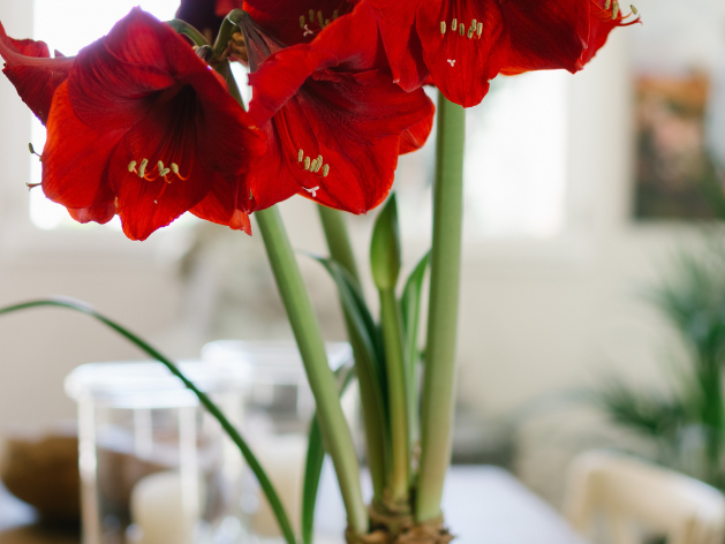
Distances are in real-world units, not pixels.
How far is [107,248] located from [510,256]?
2017 mm

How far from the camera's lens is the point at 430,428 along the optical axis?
0.38 metres

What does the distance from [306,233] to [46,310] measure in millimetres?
1306

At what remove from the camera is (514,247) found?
12.0ft

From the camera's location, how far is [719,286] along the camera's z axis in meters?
2.77

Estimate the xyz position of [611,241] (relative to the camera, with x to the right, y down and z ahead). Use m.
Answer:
(1.29, -0.16, 3.69)

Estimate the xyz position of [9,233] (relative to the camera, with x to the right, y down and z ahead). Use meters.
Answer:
(-1.69, -0.19, 3.36)

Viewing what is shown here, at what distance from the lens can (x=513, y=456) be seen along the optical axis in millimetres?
2914

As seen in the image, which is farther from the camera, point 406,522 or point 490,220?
point 490,220

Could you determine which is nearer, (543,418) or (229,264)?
(229,264)

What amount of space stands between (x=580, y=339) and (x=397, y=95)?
141 inches

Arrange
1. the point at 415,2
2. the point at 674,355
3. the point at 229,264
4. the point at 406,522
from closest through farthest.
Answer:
the point at 415,2, the point at 406,522, the point at 229,264, the point at 674,355

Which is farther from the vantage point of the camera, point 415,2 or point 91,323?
point 91,323

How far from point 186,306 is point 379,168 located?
9.66 ft

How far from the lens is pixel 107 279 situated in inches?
136

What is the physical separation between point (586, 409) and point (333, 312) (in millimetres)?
1450

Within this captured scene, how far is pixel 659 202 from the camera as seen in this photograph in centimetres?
364

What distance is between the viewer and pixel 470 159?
145 inches

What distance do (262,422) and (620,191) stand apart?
3440 millimetres

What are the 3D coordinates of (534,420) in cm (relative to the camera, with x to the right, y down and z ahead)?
(87, 75, 361)

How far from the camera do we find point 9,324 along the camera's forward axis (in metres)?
3.36

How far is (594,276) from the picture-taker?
3.69 meters

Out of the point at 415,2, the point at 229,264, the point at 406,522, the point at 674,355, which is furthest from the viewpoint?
the point at 674,355
